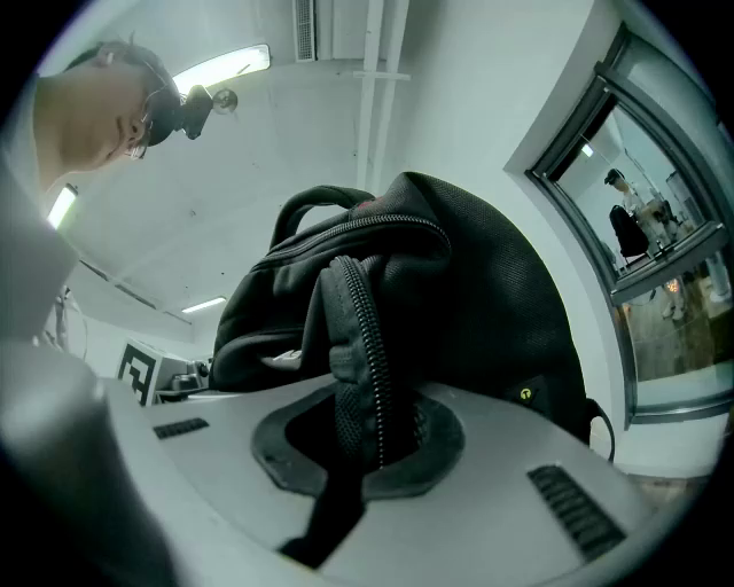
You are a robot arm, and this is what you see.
Query: the surface at (482, 181) vs the surface at (236, 154), which is further away
Result: The surface at (236, 154)
Query: Estimate the camera's range to the surface at (375, 153). (Unit: feet) Round it.
Result: 5 ft
Query: Which is closest to the camera between the surface at (235, 193) and the surface at (274, 147)?
Result: The surface at (274, 147)
Query: Looking at this photo, is the surface at (346, 138) farther from the camera than the surface at (213, 268)?
Result: No
